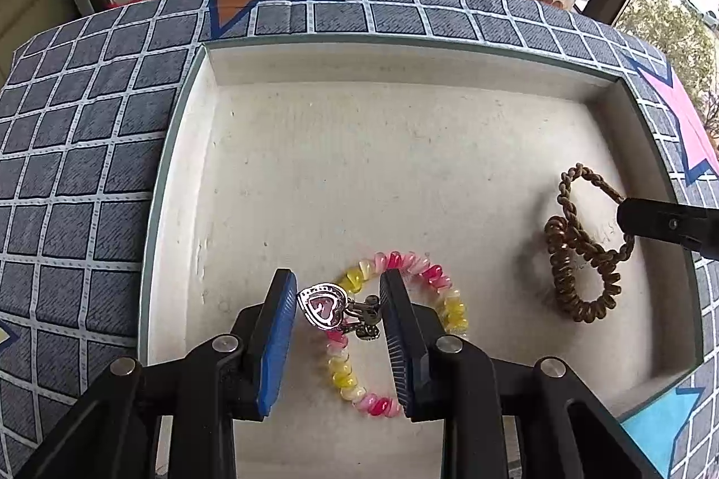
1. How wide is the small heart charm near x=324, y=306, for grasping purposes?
1.7 cm
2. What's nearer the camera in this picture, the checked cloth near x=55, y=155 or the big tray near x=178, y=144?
the big tray
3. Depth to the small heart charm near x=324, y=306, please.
12.5 cm
